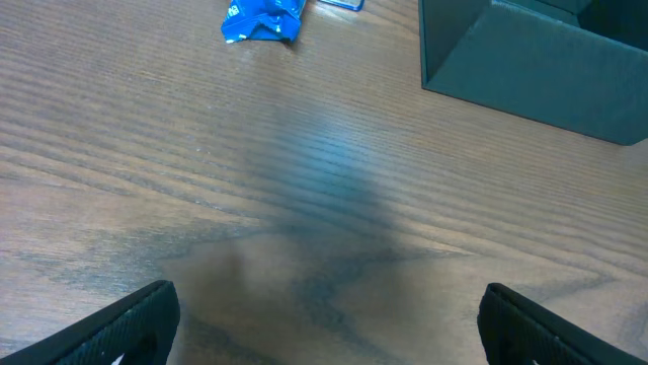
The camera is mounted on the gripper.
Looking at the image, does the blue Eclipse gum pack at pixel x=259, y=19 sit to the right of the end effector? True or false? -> false
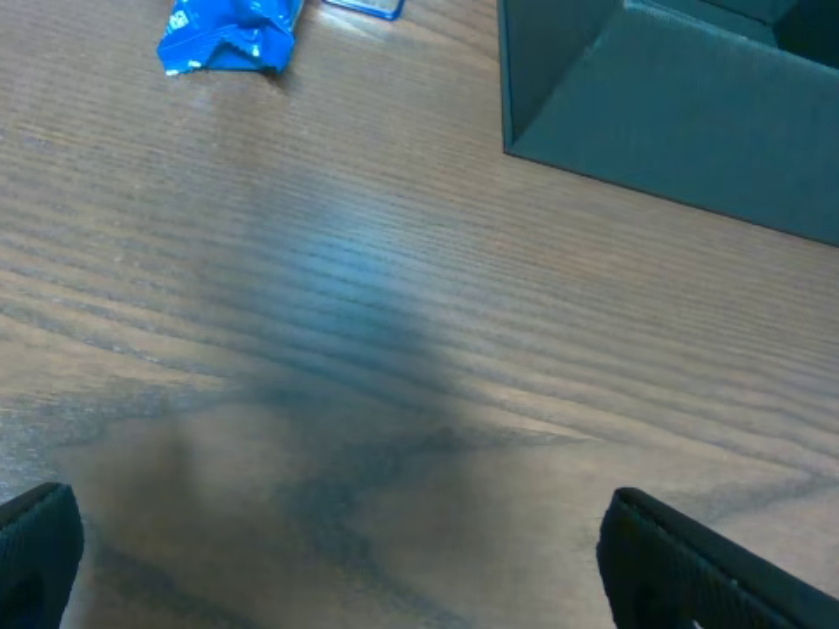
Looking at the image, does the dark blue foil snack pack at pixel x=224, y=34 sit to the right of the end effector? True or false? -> false
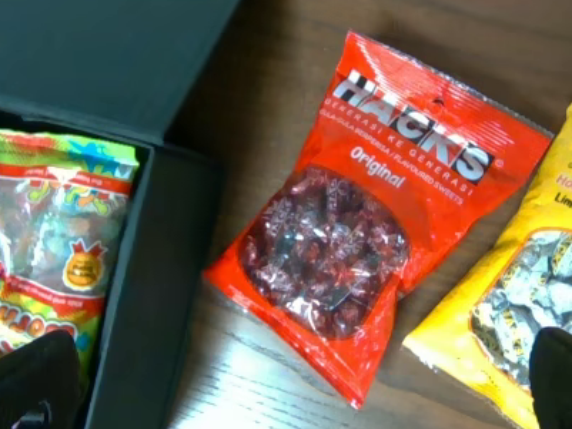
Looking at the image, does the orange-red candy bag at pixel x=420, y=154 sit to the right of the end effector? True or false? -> true
